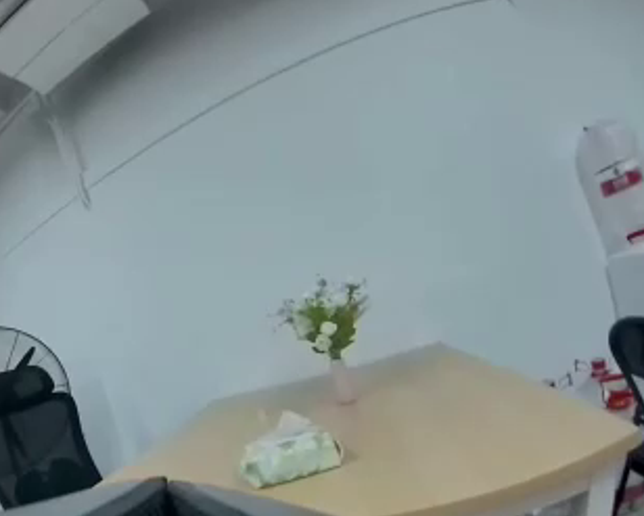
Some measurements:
Of point (193, 358) and point (392, 464), the lower depth value goes to point (392, 464).
In camera coordinates, point (21, 230) has a depth of 4.9 feet.
The 3D distance between point (335, 155) and point (392, 464) comes to 4.0 feet.
The estimated depth of point (350, 191) from the camera is 4.6 feet.
Point (103, 90) appears at a camera distance of 5.2 feet.
Along the camera's viewing axis, point (335, 155) is 4.7 feet out.
In camera coordinates, point (147, 276) has a depth of 4.6 feet.
The real-world distance between point (350, 191) and point (193, 358) is approximately 3.4 feet.
